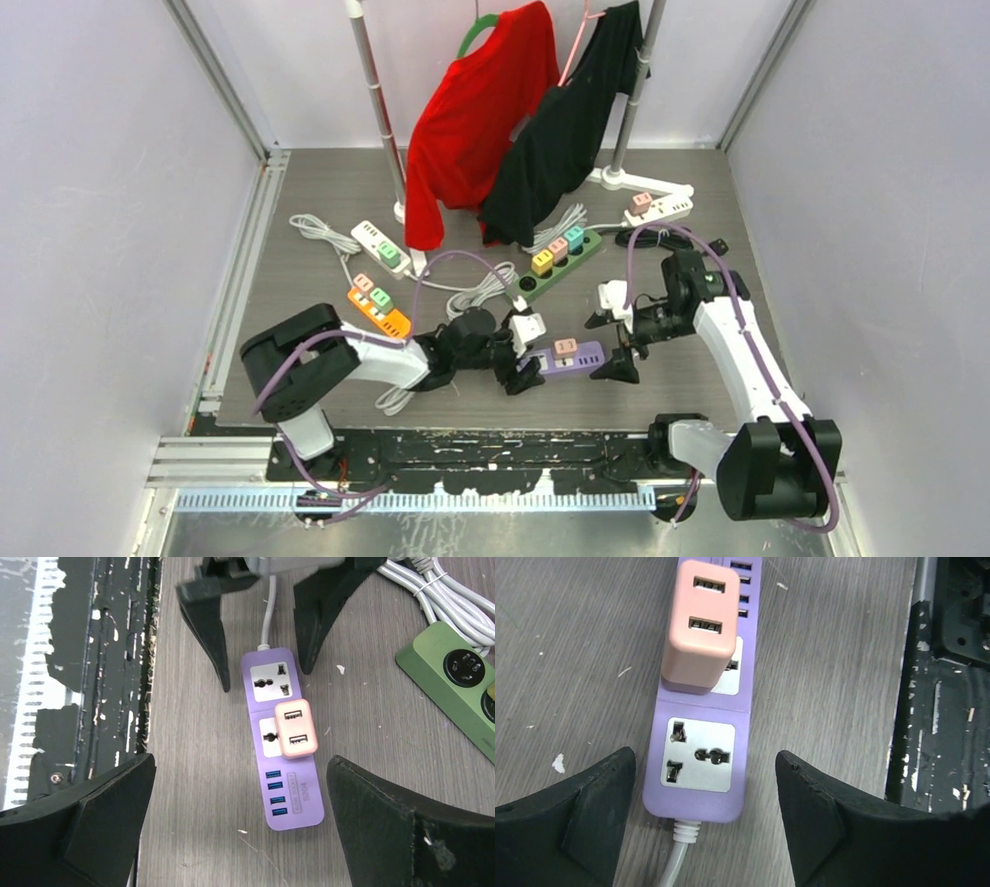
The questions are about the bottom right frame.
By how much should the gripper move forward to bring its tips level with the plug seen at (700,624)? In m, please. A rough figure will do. 0.02m forward.
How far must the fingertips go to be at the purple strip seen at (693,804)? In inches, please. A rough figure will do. 1in from the fingertips.
